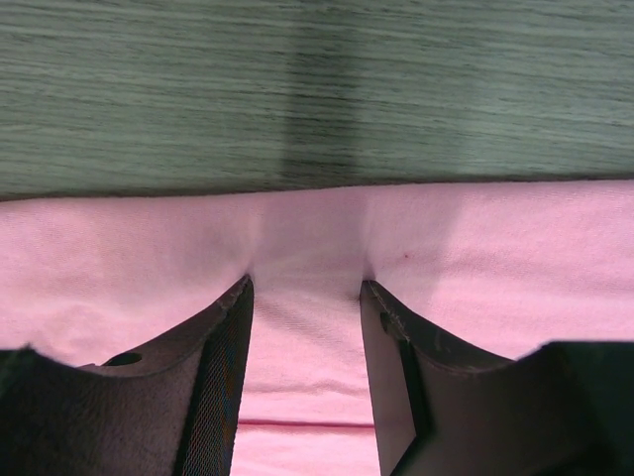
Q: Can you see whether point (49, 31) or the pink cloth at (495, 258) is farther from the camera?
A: pink cloth at (495, 258)
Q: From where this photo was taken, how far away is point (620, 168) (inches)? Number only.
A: 4.8
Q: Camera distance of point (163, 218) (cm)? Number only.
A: 14.0
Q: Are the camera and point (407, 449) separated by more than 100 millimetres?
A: Nope.
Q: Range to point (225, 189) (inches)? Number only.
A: 5.2
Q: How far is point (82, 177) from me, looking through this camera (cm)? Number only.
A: 13.3
